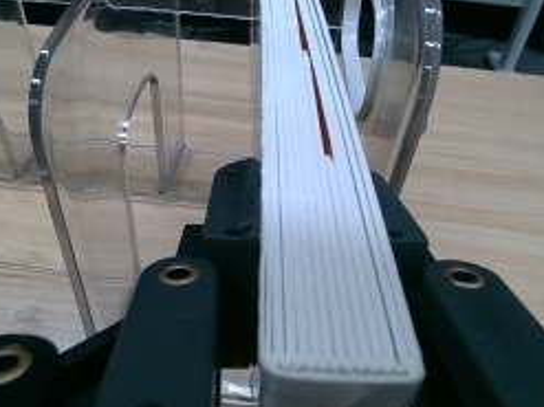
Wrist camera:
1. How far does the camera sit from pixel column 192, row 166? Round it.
Looks like 27 centimetres.
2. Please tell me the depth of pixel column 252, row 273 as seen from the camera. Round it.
Around 8 centimetres.
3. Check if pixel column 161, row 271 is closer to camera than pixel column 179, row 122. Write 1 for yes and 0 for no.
1
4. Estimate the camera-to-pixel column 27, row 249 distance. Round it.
Depth: 22 centimetres.
